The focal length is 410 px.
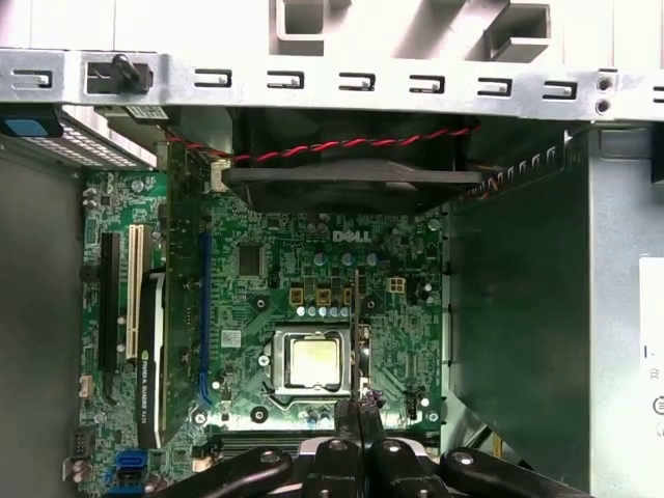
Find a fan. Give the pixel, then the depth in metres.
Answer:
[348,156], 0.141 metres

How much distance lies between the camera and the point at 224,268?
282 millimetres

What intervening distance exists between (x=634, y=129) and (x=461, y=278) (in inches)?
5.70

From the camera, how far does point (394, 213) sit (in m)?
0.258

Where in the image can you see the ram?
(357,326)

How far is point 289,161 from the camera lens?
0.140 m

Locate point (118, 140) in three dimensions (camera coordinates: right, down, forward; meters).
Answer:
(-0.114, -0.061, 0.219)

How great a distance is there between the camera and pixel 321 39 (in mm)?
256

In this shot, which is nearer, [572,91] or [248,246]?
[572,91]

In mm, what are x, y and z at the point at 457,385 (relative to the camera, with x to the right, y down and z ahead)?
(86, 89, 280)

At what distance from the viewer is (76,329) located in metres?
0.272

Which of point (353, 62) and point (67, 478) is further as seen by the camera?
point (67, 478)

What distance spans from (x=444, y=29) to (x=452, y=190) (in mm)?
203

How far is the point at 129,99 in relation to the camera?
0.125m

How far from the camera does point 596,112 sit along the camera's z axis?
0.133 meters

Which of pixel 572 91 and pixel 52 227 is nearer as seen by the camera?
pixel 572 91

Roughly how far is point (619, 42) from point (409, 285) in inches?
9.78

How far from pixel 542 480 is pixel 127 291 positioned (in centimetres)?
25.6

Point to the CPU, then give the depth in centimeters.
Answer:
(313, 362), 27.7 centimeters

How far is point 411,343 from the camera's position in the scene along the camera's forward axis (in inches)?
11.27

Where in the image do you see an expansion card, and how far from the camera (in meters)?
[155,352], 0.208 meters
